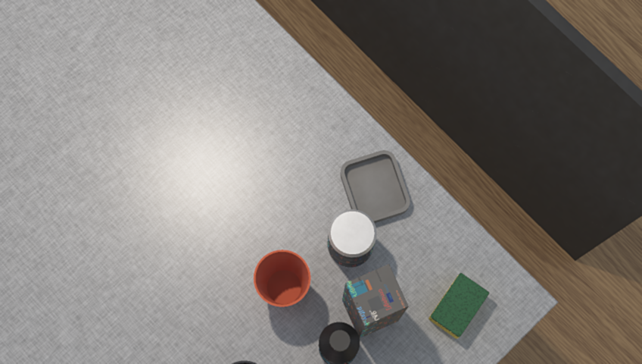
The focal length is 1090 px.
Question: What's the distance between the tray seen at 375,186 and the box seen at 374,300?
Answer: 0.29 m

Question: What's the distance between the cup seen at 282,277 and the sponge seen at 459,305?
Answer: 0.28 m

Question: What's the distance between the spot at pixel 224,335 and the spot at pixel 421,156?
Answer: 0.95 m

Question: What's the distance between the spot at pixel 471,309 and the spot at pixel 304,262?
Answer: 0.28 m

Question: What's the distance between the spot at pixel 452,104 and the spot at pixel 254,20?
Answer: 0.66 m

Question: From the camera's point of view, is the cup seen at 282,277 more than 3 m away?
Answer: no

